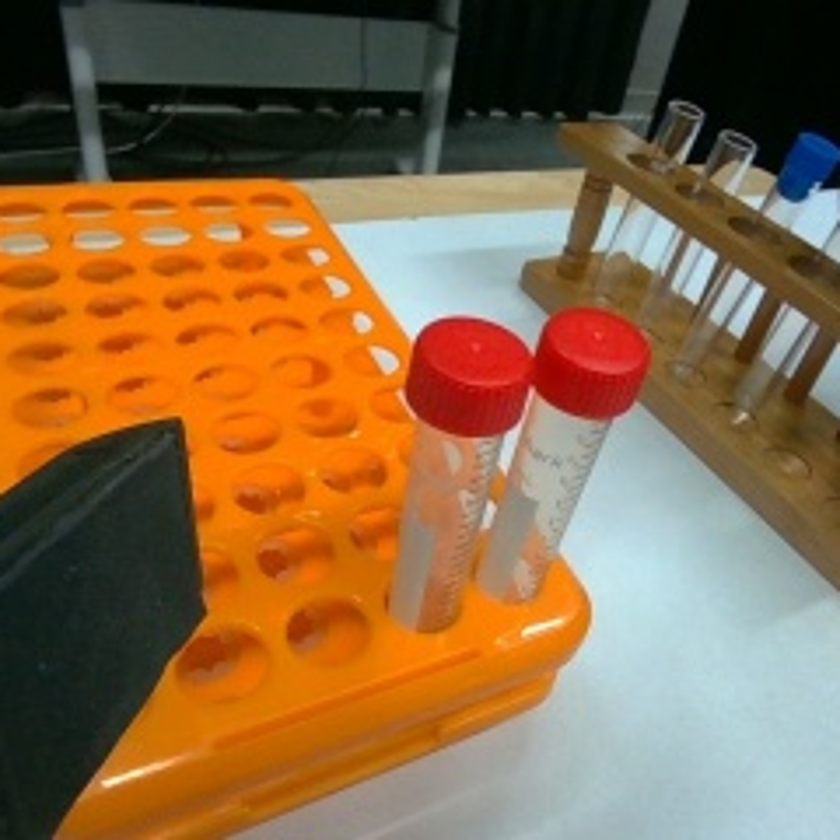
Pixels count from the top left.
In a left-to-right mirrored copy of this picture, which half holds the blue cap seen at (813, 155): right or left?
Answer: Left
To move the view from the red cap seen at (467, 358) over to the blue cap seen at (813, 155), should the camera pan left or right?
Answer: Right
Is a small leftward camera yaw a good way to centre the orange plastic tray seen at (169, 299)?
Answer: Yes
